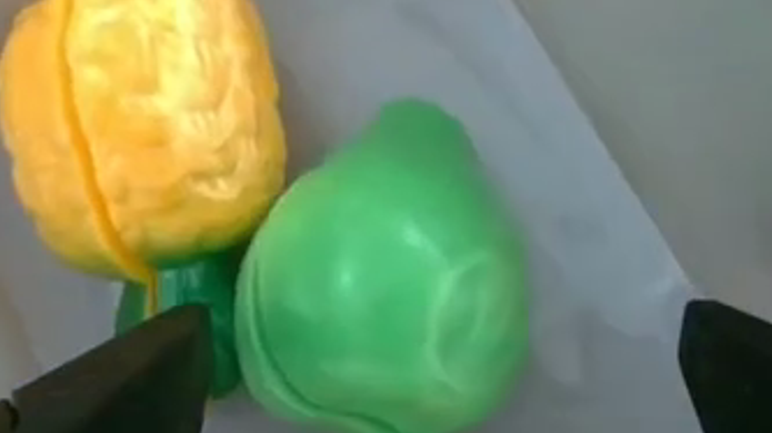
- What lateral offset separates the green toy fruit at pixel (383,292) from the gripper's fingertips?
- Left 10 mm.
